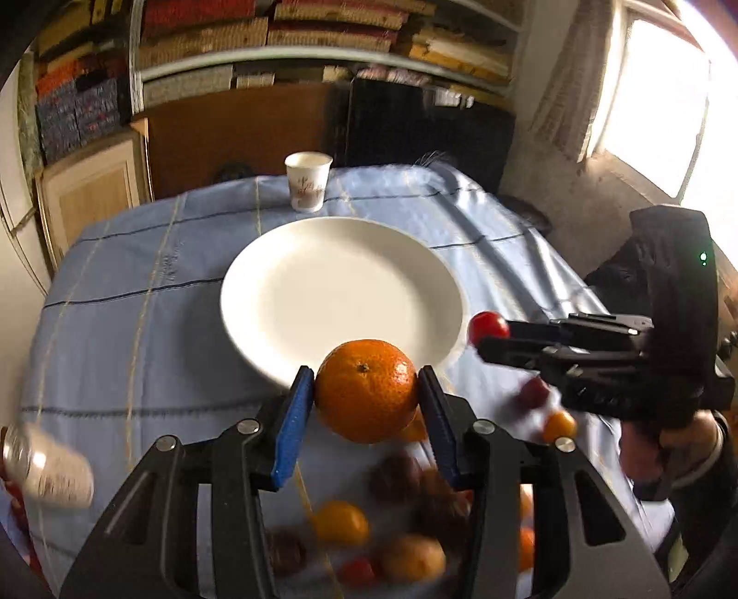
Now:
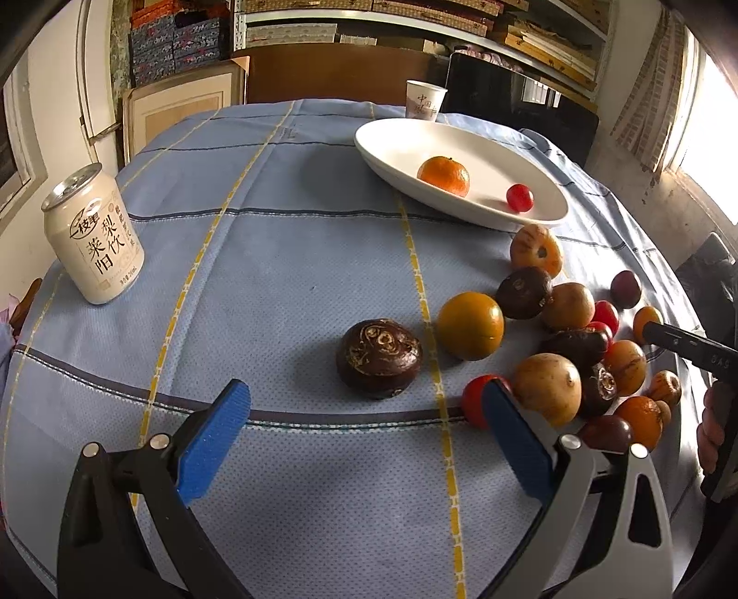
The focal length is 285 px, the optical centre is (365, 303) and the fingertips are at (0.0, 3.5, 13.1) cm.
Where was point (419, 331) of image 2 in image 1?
[303, 528]
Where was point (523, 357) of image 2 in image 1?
[395, 530]
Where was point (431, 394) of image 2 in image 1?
[322, 569]
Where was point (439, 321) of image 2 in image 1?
[318, 521]
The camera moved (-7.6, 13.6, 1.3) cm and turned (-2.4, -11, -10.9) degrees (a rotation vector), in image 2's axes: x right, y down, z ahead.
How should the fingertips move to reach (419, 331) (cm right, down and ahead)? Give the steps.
Match in image 1: (303, 528)
Lens distortion: too large to triangulate
Depth by eye: about 16.5 cm
Right of the camera = (x - centre x) * depth / focal length = (419 - 365) * 16.5 / 285 = 3.1 cm
Down from the camera = (y - centre y) * depth / focal length = (331 - 303) * 16.5 / 285 = 1.6 cm
From the fingertips = (right, down, depth) - fingertips = (3.1, 1.6, 16.5) - (0.0, 3.5, 13.1) = (3.1, -1.9, 3.4) cm
Between the fingers? no
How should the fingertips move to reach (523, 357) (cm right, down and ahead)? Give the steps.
Match in image 1: (395, 530)
Lens distortion: too large to triangulate
Depth by eye: about 16.1 cm
Right of the camera: about 10.3 cm
Down from the camera: about 3.5 cm
From the fingertips = (right, down, depth) - fingertips = (10.3, 3.5, 16.1) - (0.0, 3.5, 13.1) = (10.3, 0.0, 3.0) cm
Between the fingers? no
